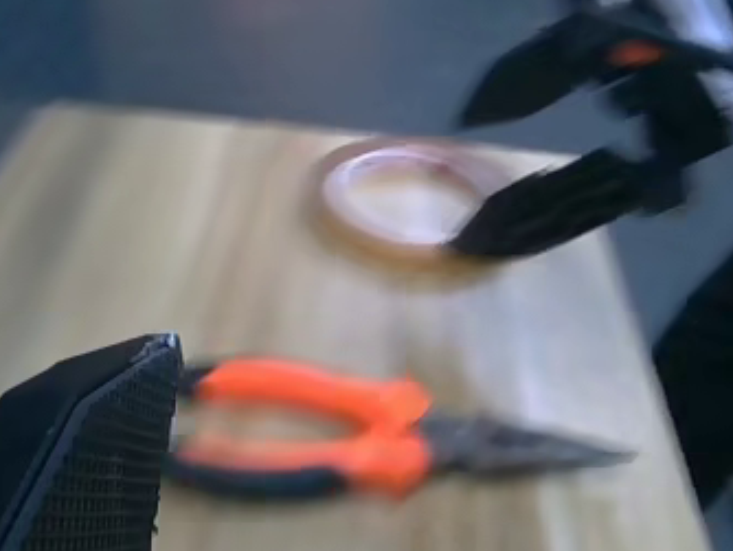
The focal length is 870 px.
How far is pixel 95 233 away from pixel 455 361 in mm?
160

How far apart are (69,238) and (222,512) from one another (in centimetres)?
15.1

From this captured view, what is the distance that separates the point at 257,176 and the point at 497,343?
0.145 m

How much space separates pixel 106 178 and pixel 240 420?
155mm

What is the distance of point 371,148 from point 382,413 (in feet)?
0.554

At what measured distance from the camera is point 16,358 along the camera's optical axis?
31.0 centimetres

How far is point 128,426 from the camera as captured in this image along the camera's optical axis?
0.086 meters

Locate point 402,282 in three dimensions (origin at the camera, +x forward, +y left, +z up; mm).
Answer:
(362, -15, -3)

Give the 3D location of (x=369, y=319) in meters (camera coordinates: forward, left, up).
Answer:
(0.344, -0.002, -0.017)

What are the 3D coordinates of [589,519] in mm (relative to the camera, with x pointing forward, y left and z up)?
(285, -74, -81)

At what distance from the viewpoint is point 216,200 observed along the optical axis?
395 millimetres

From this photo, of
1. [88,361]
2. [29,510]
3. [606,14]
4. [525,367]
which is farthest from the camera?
[525,367]

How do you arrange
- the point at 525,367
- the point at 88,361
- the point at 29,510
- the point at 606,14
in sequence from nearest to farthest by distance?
the point at 29,510, the point at 88,361, the point at 606,14, the point at 525,367

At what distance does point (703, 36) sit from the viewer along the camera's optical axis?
0.269 meters

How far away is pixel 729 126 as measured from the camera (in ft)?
0.925

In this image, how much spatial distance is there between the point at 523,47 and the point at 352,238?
119 millimetres

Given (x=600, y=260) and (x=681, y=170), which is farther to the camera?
(x=600, y=260)

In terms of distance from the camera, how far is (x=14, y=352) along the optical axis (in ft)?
1.024

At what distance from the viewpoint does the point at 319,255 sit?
0.372m

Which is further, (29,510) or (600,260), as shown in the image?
(600,260)

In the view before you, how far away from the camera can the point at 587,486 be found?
29.6 cm

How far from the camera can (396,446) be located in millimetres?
294

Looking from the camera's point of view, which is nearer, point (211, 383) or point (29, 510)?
point (29, 510)
